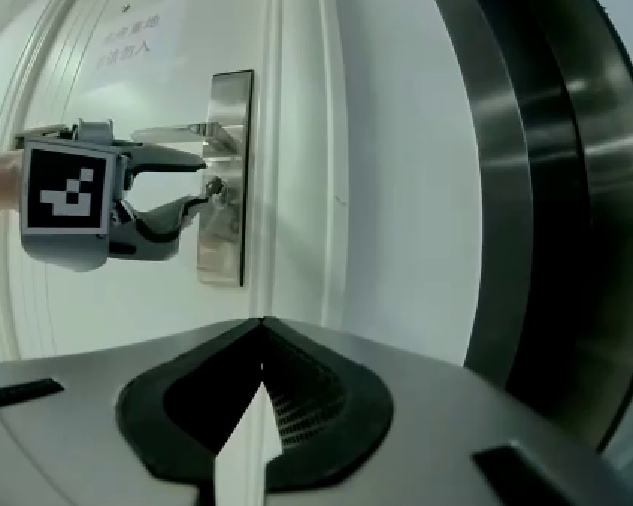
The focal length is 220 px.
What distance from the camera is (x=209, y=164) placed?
0.884ft

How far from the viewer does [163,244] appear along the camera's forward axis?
5.64 inches

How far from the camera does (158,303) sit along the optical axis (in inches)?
11.84

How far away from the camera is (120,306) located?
0.302 metres

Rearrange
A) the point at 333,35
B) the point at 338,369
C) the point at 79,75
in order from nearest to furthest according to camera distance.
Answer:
1. the point at 338,369
2. the point at 333,35
3. the point at 79,75

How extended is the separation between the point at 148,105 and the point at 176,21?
8.11 inches

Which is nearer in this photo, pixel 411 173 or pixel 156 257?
pixel 156 257

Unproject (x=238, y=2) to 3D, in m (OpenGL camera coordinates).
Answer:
(-0.118, 0.460, -0.241)

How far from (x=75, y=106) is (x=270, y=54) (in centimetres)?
48.1

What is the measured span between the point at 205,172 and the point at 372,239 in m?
0.238

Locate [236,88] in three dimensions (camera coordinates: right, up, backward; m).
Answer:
(-0.110, 0.242, -0.262)

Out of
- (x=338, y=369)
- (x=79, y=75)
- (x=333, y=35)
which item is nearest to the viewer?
(x=338, y=369)

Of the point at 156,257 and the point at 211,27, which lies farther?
the point at 211,27

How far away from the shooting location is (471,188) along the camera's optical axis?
0.265 m

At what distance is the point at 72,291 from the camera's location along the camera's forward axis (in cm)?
29.9

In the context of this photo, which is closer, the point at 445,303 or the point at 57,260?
the point at 57,260

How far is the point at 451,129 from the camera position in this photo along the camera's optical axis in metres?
0.256

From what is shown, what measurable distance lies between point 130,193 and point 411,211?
1.379 ft

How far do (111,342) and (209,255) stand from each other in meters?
0.288

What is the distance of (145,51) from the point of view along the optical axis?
245 mm

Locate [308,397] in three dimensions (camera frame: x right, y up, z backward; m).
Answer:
(-0.001, -0.054, -0.081)

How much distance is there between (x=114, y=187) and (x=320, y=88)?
0.240 m

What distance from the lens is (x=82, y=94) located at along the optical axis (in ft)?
0.809
